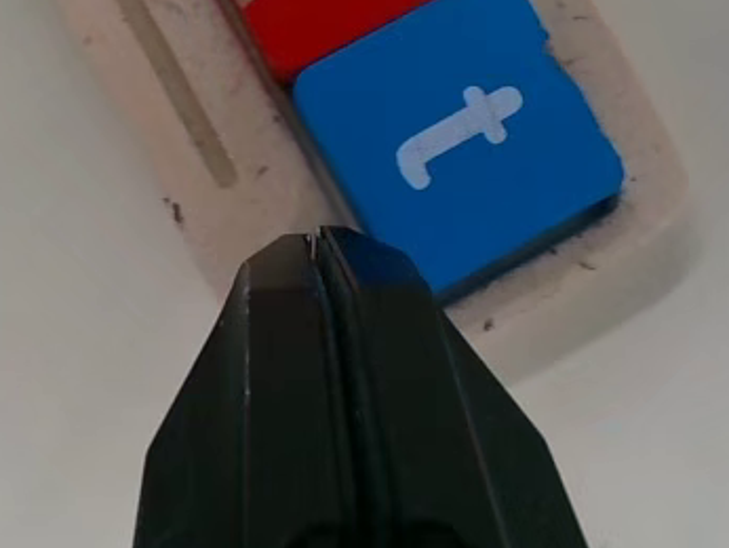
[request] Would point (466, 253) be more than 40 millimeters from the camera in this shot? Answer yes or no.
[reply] Yes.
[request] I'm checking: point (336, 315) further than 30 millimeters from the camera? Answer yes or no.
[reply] Yes.
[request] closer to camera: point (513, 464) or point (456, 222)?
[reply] Point (513, 464).
